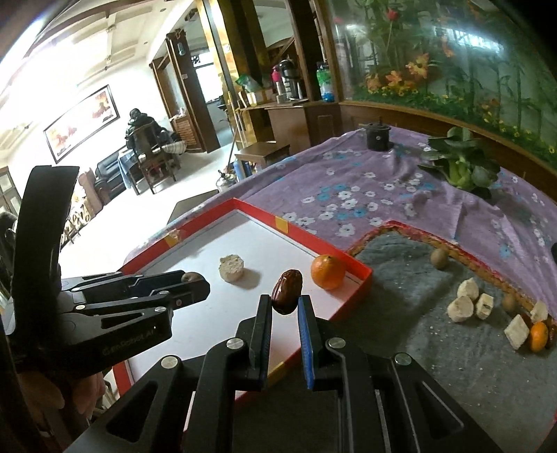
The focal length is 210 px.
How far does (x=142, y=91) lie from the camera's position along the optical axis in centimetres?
287.2

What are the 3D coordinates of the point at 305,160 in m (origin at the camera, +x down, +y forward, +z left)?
(-0.196, 0.454, -0.056)

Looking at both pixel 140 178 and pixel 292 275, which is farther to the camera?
pixel 140 178

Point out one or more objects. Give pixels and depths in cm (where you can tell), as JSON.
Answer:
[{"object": "green vegetable", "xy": [460, 167]}, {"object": "dark red date", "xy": [286, 291], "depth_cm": 12.2}, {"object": "grey mat", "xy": [400, 279], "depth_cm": 20.2}, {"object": "small orange", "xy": [539, 336]}]

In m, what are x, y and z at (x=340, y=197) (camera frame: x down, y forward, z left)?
(-0.082, 0.337, -0.098)

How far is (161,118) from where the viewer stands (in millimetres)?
3465

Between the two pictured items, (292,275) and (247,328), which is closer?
(247,328)

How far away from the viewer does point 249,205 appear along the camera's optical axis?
31.8 cm

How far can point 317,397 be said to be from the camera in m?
0.14

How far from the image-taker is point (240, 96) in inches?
64.36

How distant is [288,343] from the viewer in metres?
0.17

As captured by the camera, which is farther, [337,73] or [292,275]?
[337,73]

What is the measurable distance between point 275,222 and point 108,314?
22.9 cm

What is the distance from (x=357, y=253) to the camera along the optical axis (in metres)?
0.24

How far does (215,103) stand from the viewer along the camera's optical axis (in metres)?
3.49

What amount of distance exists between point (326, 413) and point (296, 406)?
0.082 feet

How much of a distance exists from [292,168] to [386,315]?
363mm

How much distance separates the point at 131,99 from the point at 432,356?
5.21 metres
